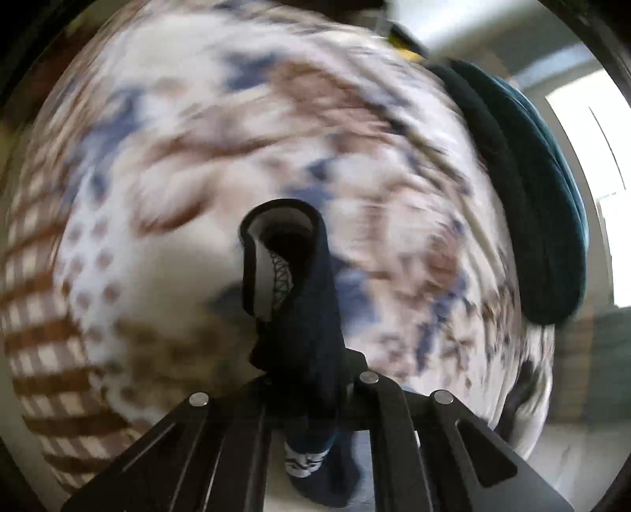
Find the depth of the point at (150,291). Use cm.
Depth: 11 cm.

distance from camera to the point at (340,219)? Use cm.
Estimated at 18 cm.

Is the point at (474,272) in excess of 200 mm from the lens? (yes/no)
yes

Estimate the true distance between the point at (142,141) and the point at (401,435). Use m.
Approximately 0.19 m.

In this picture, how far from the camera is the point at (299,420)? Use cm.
The camera is 7 cm from the point at (299,420).

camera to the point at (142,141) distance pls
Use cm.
Maybe 11 cm.

